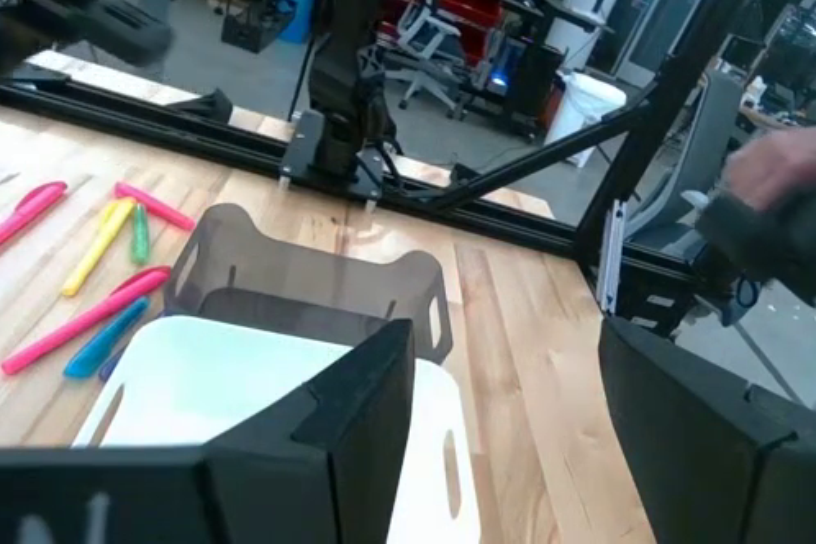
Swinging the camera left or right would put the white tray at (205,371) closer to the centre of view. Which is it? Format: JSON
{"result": "left"}
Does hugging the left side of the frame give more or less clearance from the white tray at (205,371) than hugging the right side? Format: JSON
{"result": "less"}
